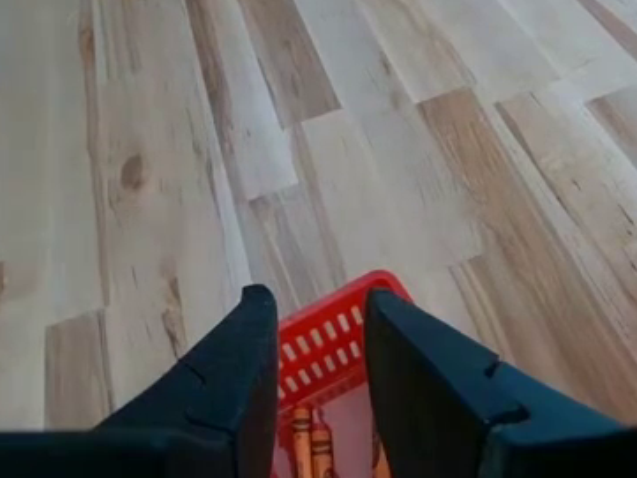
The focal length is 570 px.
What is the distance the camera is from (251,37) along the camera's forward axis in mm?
444

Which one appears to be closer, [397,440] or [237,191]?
[397,440]

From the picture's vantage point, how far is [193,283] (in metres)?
0.337

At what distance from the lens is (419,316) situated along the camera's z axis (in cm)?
9.2

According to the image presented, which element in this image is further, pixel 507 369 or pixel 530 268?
pixel 530 268

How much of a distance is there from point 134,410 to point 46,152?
41.5 centimetres

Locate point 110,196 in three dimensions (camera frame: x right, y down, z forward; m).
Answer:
(-0.145, -0.029, 0.386)

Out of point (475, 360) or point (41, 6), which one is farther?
point (41, 6)

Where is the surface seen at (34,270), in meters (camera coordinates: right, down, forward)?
(-0.188, 0.021, 0.364)

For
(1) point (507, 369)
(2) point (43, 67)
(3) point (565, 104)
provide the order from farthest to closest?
(2) point (43, 67)
(3) point (565, 104)
(1) point (507, 369)

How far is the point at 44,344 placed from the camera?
1.093 ft

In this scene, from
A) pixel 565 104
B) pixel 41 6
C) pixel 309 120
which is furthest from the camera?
pixel 41 6

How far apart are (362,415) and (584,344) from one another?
11.0 cm

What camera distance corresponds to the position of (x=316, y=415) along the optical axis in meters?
0.281

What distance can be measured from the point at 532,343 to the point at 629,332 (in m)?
0.044

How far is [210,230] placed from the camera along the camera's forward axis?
35.5 cm

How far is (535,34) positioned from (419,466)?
377mm

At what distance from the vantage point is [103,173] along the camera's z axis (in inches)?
15.67

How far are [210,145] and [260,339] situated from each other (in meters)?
0.329

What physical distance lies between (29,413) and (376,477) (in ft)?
0.640

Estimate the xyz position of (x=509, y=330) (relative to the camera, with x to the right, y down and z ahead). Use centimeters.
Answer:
(9.3, 4.5, 29.1)

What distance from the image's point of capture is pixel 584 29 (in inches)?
15.12

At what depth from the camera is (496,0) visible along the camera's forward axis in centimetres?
41.4
